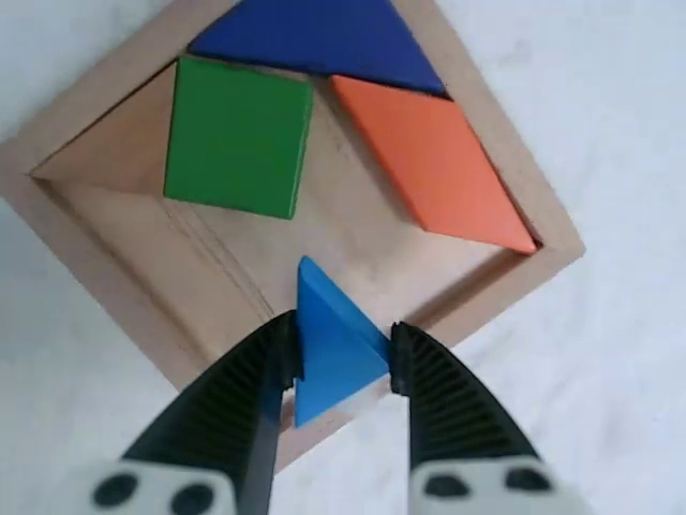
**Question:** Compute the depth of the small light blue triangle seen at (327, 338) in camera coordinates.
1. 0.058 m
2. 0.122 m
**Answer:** 2

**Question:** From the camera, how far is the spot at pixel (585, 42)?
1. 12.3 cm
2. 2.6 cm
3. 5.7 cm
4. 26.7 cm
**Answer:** 1

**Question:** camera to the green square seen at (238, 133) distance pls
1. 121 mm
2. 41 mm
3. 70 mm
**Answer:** 1

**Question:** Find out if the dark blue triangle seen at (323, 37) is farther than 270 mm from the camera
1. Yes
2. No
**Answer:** 2

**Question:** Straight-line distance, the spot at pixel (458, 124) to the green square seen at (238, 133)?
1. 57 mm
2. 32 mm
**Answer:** 1

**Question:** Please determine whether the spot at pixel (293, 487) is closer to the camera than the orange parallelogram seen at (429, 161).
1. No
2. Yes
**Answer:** 1

